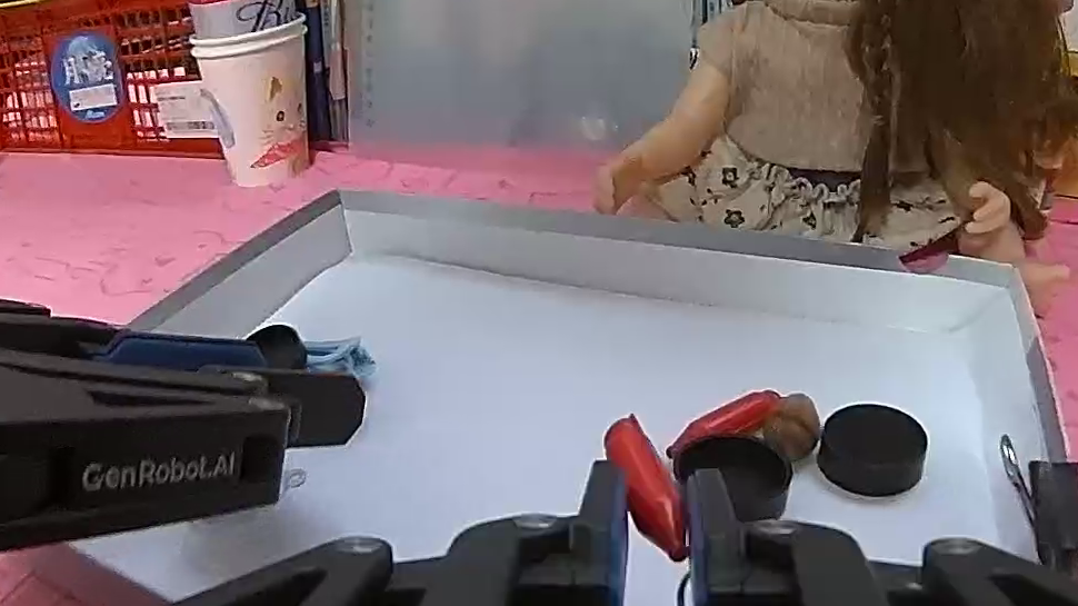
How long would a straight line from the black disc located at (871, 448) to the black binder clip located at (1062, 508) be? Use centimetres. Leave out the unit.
6.8

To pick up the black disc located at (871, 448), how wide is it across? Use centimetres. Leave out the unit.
3.2

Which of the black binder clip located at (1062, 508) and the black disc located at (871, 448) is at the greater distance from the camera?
black disc

